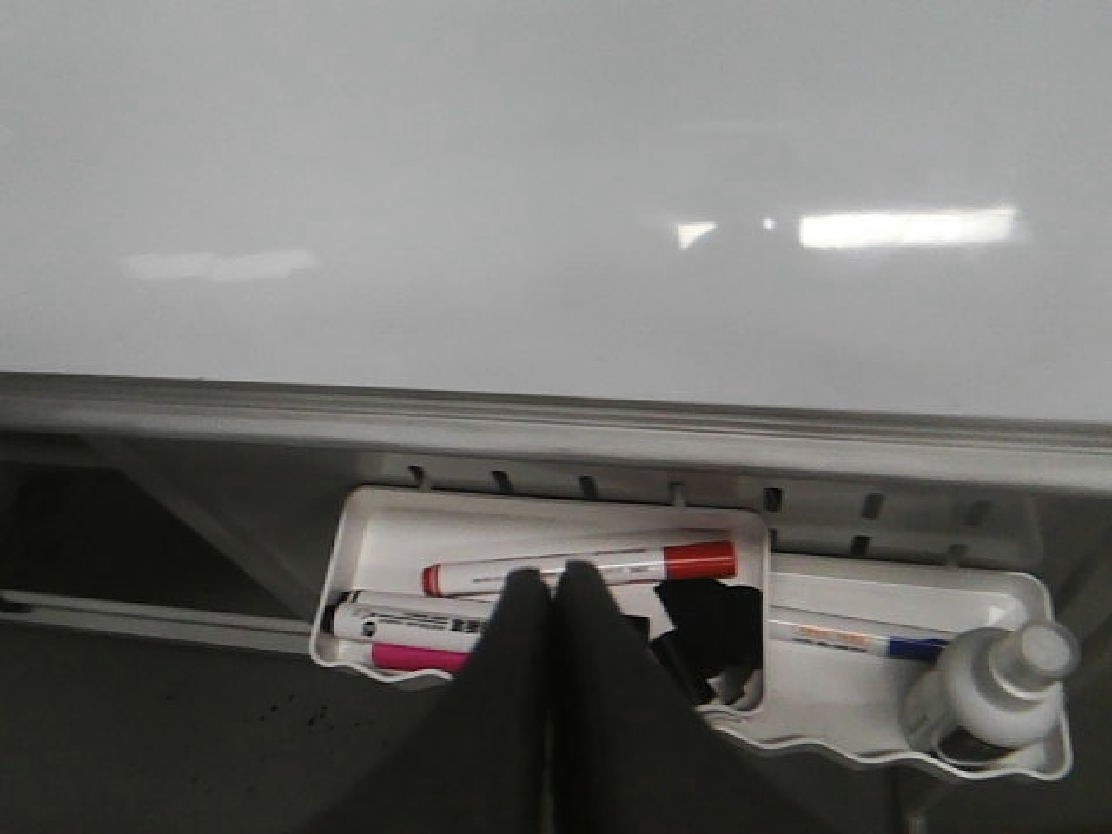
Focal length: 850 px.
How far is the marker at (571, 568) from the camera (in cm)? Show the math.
Real size ~ 13.8 cm
Edge pixels: (422, 579), (736, 558)
Size in the image = sqrt((736 - 422)**2 + (579 - 558)**2) = 315 px
Depth = focal length * real size / size in the image = 850 * 13.8 / 315 = 37.2 cm
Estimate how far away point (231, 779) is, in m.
1.026
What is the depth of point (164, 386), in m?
0.270
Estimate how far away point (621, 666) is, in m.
0.086
